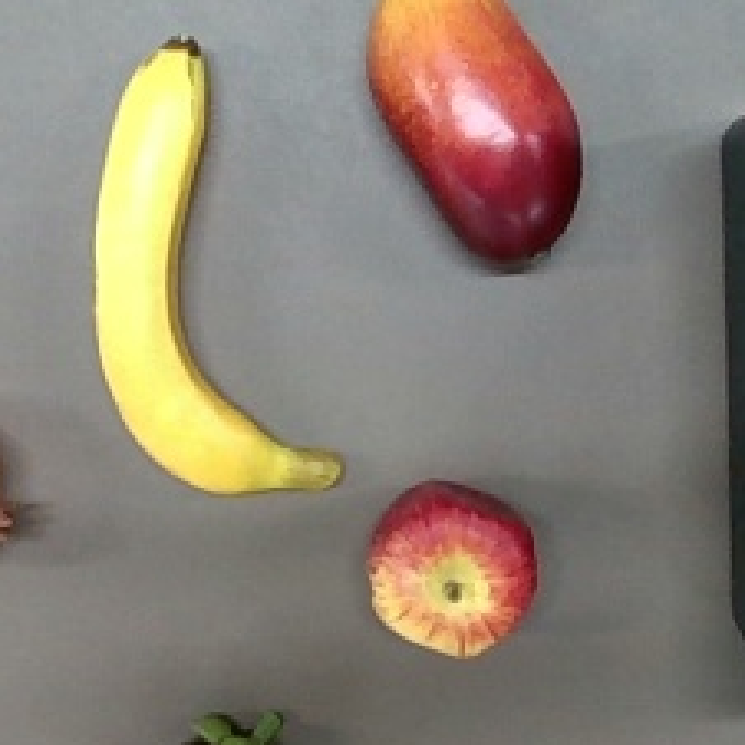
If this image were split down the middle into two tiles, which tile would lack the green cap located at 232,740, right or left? right
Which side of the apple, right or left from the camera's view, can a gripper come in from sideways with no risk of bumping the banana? right
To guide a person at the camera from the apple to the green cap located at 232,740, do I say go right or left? left
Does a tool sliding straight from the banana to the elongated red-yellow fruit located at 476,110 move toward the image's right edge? yes
